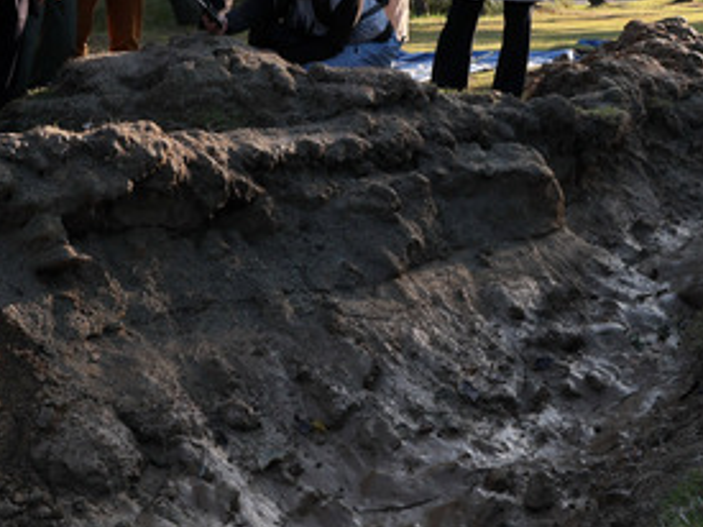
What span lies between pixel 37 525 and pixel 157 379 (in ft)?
2.52

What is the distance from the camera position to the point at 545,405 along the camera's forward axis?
5.02 m

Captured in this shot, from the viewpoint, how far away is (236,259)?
4666 millimetres

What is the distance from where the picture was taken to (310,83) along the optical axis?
5.73m

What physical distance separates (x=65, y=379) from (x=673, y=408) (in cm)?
220

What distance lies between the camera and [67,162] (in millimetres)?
4172

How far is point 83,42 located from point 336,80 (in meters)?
2.12

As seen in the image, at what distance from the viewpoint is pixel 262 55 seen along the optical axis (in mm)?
5766

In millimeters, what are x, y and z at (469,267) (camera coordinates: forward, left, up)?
(5498, -475, -13)

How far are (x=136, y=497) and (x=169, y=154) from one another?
126 centimetres

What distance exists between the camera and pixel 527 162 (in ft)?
19.8

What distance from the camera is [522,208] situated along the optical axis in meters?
5.99

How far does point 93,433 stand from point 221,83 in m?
2.17

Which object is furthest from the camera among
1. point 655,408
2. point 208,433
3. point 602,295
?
point 602,295

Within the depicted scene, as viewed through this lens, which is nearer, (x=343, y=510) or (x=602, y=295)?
(x=343, y=510)

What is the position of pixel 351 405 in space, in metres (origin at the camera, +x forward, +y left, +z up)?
(4.48, 0.01, -0.48)

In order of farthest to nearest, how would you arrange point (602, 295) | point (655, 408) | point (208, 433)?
point (602, 295)
point (655, 408)
point (208, 433)

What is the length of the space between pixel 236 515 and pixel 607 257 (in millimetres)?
2940

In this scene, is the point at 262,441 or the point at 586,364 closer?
the point at 262,441

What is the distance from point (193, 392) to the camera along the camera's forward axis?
414 cm

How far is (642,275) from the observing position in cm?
630

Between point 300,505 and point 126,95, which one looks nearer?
point 300,505

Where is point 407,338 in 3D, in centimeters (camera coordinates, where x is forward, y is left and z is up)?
(490, -20, -28)
